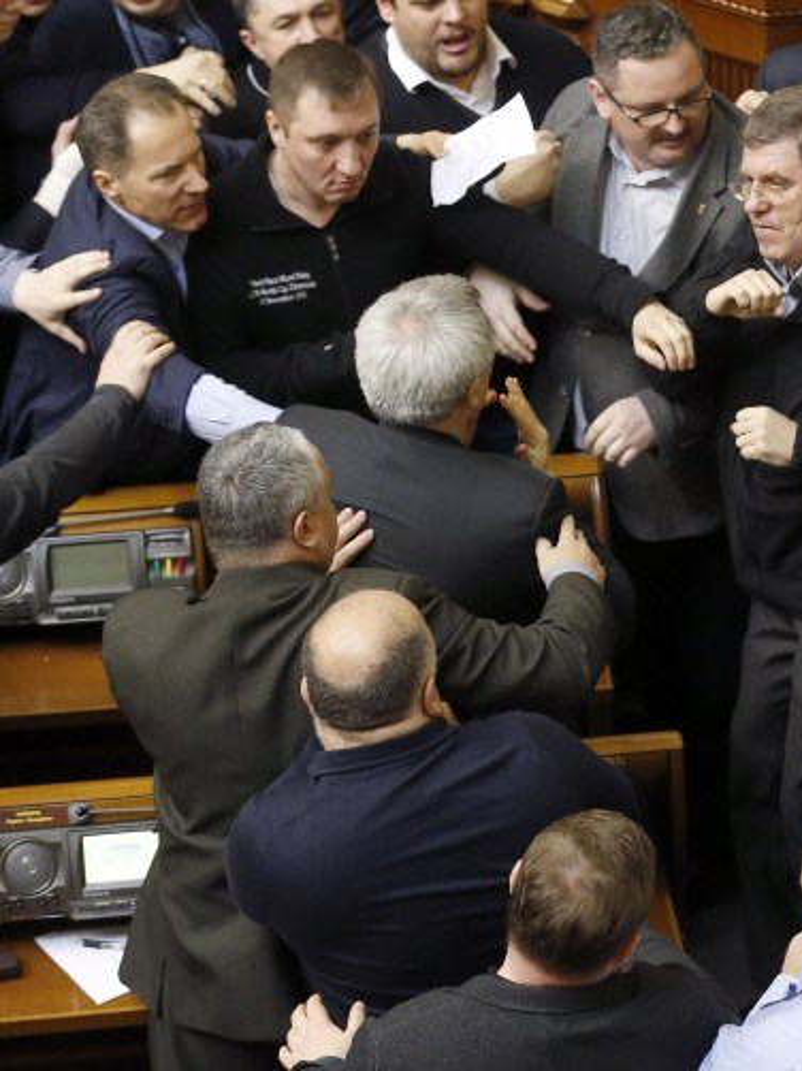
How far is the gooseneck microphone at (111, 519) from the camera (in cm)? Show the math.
Opposite edges: (53, 526), (198, 516)
Physical size across the view ≈ 23.6 cm
Size in pixels = √((198 − 53)² + (526 − 516)²) = 145 px
Focal length ≈ 4550 px
Depth = focal length × physical size / size in pixels = 4550 × 23.6 / 145 = 740.6 cm
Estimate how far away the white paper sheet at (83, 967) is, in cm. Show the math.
Opposite edges: (33, 939), (127, 938)
Physical size across the view ≈ 14.0 cm
Size in pixels = √((127 − 33)² + (939 − 938)²) = 94 px
Depth = focal length × physical size / size in pixels = 4550 × 14.0 / 94 = 677.7 cm
